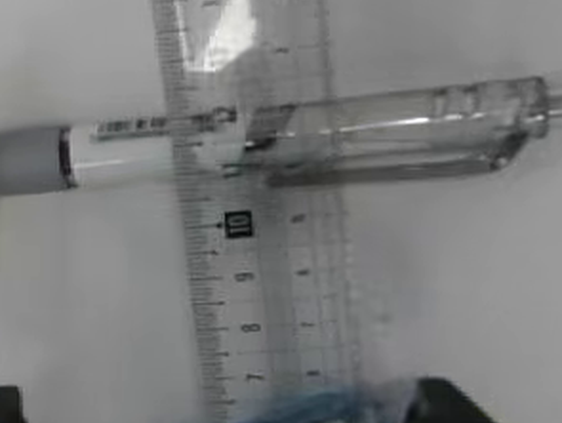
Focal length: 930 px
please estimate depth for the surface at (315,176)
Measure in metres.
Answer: ~0.17m
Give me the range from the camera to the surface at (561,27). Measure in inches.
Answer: ~7in
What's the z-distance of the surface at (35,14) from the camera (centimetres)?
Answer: ~17cm
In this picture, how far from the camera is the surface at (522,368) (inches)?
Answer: ~7in
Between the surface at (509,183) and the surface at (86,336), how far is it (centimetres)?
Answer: ~9cm
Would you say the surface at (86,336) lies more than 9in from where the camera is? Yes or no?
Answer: No
